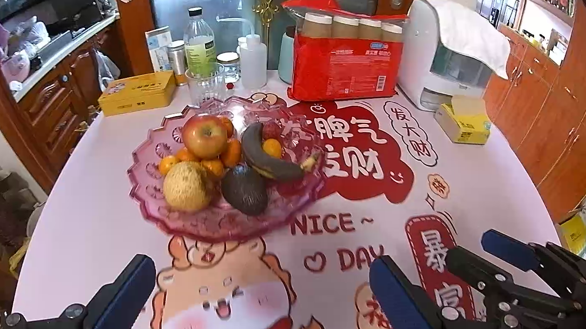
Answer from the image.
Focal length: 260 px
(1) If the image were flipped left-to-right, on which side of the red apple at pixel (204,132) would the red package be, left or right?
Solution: Left.
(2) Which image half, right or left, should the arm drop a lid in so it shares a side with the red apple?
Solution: Left.
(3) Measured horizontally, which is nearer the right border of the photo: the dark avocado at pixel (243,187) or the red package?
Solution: The red package.
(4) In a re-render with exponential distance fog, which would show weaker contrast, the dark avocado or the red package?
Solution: The red package.
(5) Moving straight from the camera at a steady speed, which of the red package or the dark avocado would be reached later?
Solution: The red package.
